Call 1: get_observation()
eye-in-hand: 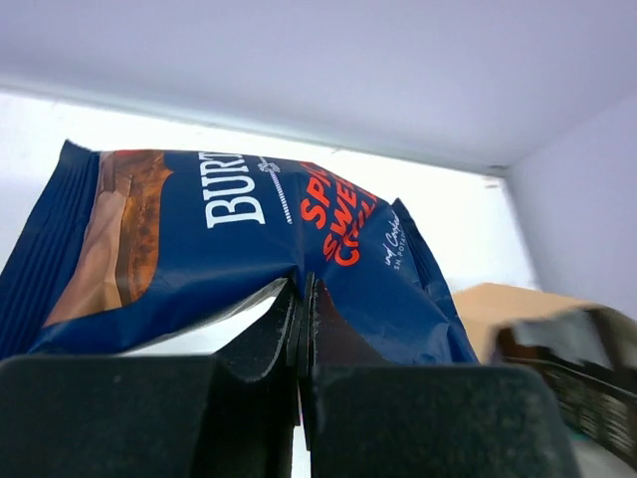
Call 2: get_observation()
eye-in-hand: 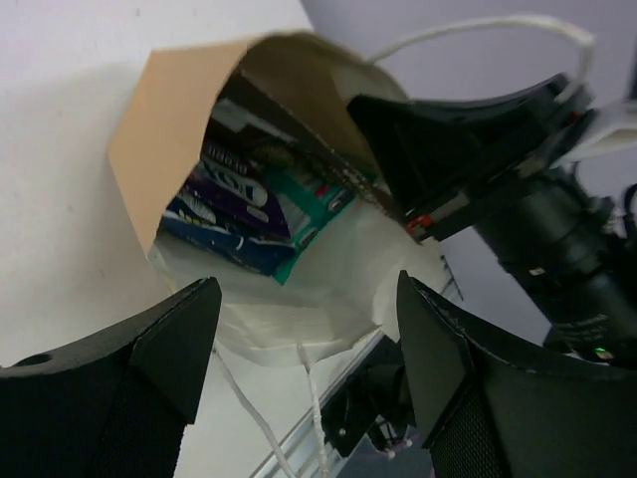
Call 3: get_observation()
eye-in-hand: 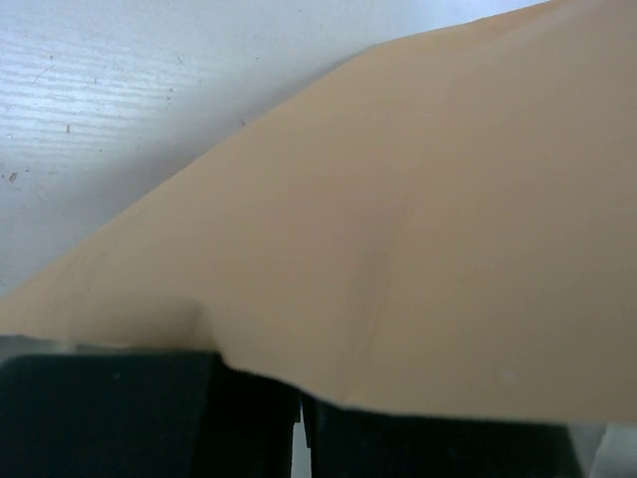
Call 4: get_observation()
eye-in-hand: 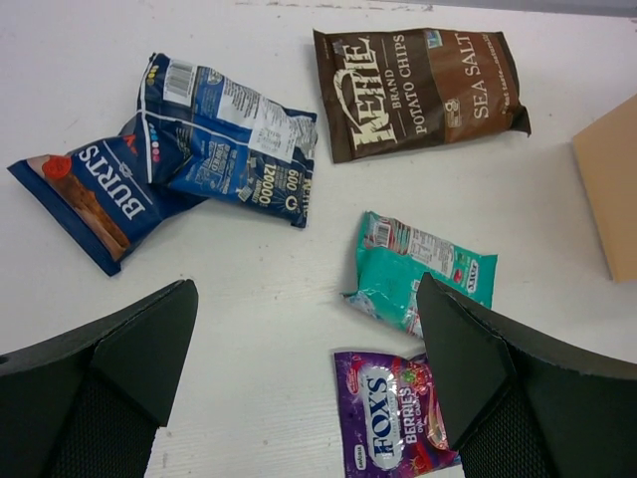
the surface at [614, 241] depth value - 19.5 inches
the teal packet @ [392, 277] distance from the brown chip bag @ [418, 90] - 9.9 inches
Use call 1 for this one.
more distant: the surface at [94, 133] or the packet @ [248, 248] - the surface at [94, 133]
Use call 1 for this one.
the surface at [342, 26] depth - 19.6 inches
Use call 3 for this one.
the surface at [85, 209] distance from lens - 6.4 inches
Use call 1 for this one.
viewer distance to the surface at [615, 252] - 29.1 inches
